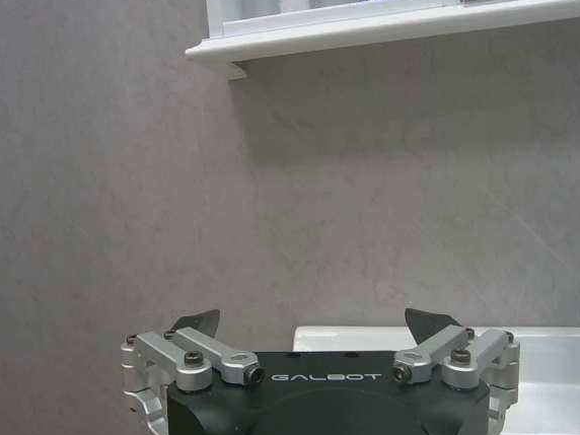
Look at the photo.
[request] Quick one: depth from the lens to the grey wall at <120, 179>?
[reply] 631 mm
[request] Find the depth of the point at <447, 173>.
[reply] 526 mm
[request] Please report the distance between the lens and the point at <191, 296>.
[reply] 635 mm
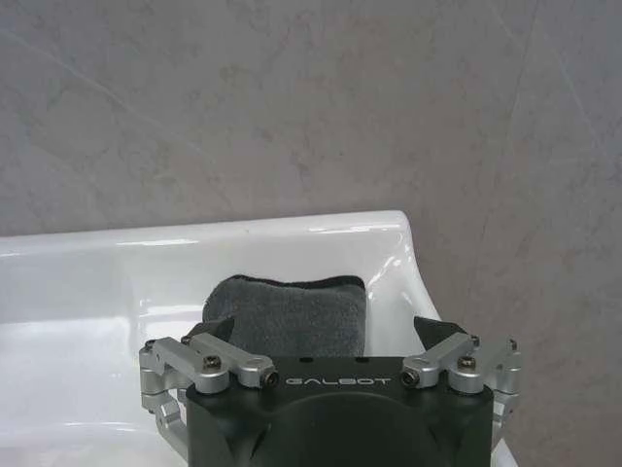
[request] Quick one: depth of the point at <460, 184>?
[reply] 309 mm
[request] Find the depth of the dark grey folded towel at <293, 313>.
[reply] 243 mm
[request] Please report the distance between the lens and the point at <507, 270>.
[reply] 362 mm
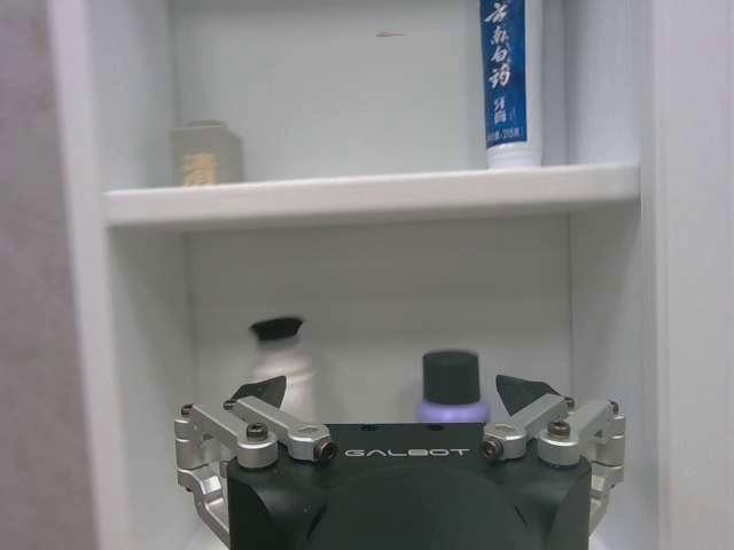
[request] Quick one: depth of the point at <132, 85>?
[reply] 255 mm
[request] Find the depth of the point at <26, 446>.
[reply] 336 mm
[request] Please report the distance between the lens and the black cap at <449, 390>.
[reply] 265 mm
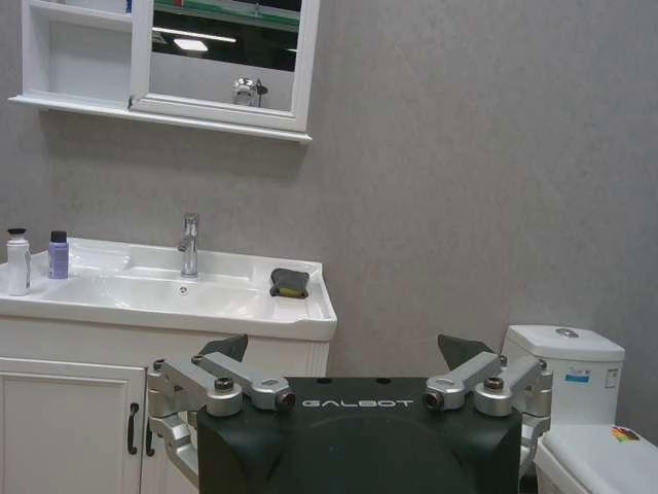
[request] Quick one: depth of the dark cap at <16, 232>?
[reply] 838 mm
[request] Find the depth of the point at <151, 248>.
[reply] 1236 mm
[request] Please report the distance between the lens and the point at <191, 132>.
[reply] 1202 mm
